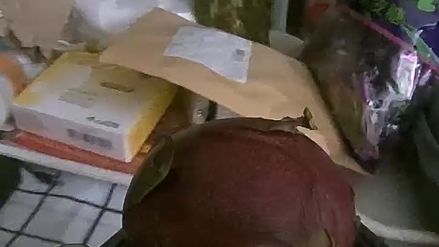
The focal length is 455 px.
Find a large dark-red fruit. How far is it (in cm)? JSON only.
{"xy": [244, 237], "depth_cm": 9.7}
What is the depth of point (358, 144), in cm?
32.0
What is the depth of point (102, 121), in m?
0.32
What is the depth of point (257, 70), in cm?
32.9
